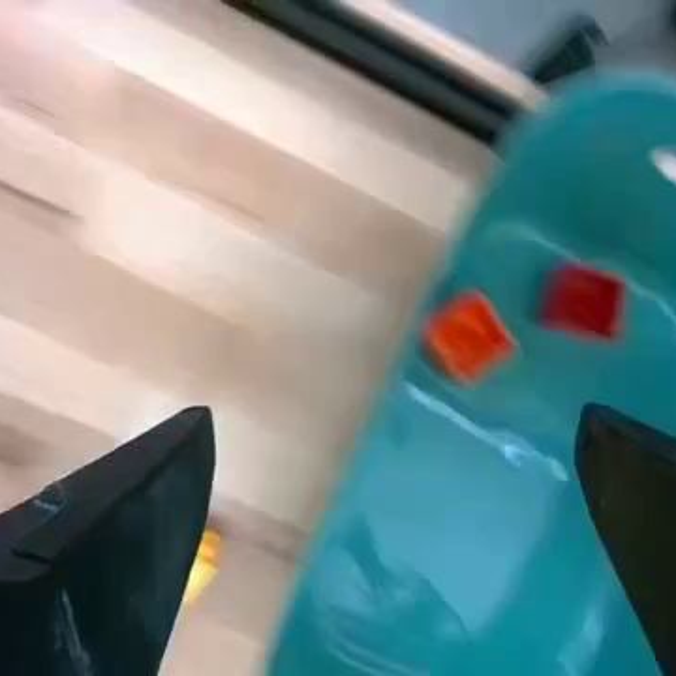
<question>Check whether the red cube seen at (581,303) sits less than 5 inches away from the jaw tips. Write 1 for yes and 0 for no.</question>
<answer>0</answer>
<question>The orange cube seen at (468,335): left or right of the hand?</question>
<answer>right</answer>
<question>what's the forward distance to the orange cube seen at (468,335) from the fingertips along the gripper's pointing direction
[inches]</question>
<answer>7.0 inches</answer>
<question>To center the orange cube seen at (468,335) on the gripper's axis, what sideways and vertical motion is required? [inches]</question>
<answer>right by 1.7 inches, down by 1.9 inches</answer>
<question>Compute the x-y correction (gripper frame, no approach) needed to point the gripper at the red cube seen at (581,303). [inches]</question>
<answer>right by 3.9 inches, down by 1.4 inches</answer>
